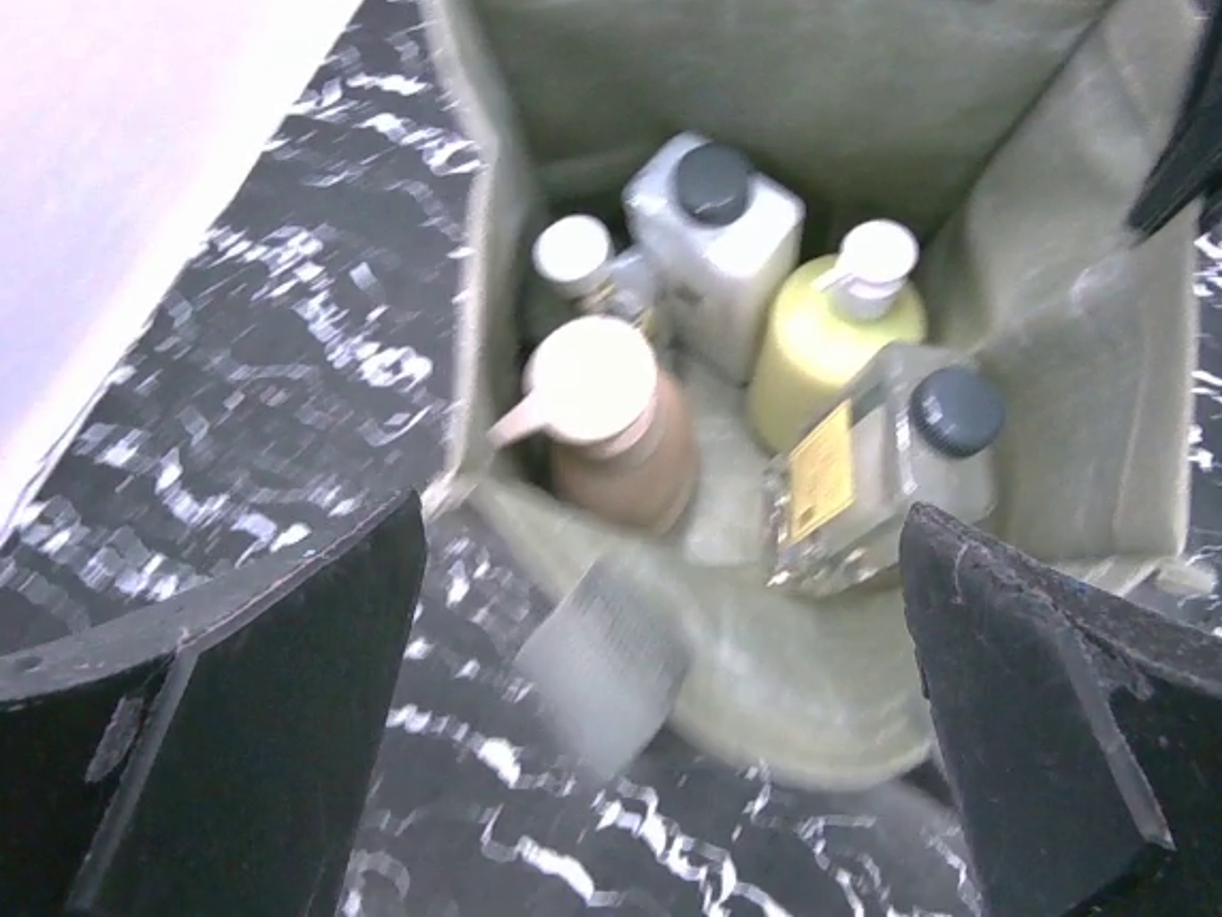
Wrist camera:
the black cap at column 954, row 404 width across = 37 millimetres
the white cap at column 570, row 254_width = 36 millimetres
camera range to the black cap at column 954, row 404 = 331 millimetres
depth reading for the bag at column 945, row 65 = 326 millimetres
